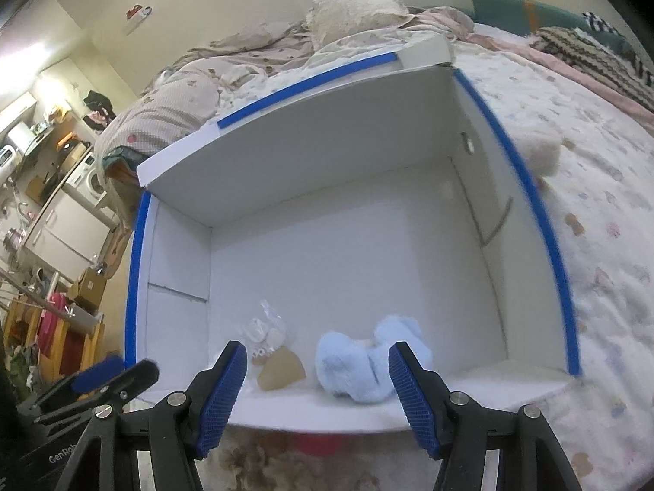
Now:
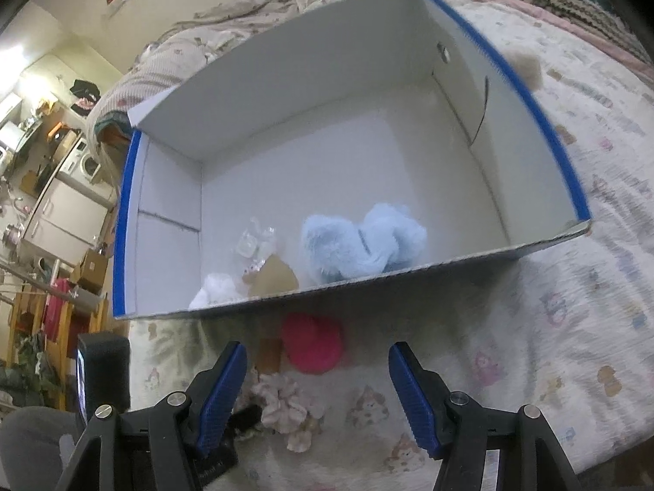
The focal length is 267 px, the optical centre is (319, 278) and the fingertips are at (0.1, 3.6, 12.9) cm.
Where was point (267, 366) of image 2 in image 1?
[275, 446]
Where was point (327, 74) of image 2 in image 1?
[346, 154]
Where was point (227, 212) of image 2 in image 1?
[236, 288]
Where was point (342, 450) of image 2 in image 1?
out of view
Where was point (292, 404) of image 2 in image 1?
[299, 486]
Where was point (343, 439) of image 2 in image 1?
out of view
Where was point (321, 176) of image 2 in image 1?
[333, 269]
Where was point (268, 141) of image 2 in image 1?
[281, 218]
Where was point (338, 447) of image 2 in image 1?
out of view
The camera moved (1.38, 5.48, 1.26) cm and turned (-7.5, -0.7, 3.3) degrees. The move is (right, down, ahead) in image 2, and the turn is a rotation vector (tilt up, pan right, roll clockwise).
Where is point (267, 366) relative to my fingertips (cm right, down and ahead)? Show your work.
In image 1: (275, 446)
Lens distortion: too large to triangulate
Depth by eye ≈ 22.6 cm
Right of the camera ≈ -4.6 cm
Down from the camera ≈ 7.8 cm
Offset = (right, down, depth) − fingertips = (-4.6, 7.8, 22.6) − (0.1, 3.6, 12.9) = (-4.7, 4.2, 9.7) cm
Would closing now pinch that exact spot? no
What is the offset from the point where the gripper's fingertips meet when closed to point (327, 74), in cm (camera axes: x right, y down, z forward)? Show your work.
In image 1: (346, 154)
Lens distortion: too large to triangulate
Depth by eye ≈ 21.6 cm
Right of the camera ≈ 0.8 cm
Down from the camera ≈ -21.0 cm
Offset = (right, down, depth) − fingertips = (0.8, -21.0, 21.6) − (0.1, 3.6, 12.9) = (0.7, -24.6, 8.7) cm
Would closing now pinch that exact spot? no
